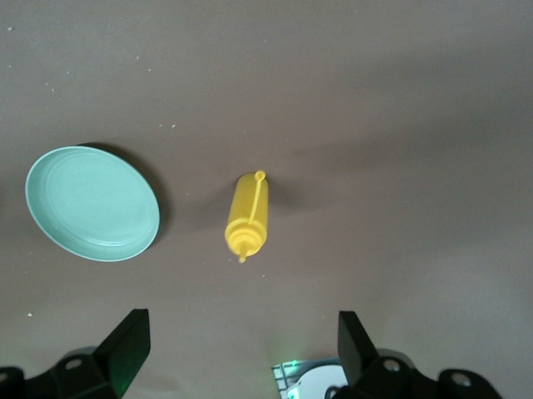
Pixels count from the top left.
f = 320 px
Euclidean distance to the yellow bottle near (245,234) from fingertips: 7.4 inches.
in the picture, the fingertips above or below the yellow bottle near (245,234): Below.
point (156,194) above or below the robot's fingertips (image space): Above.
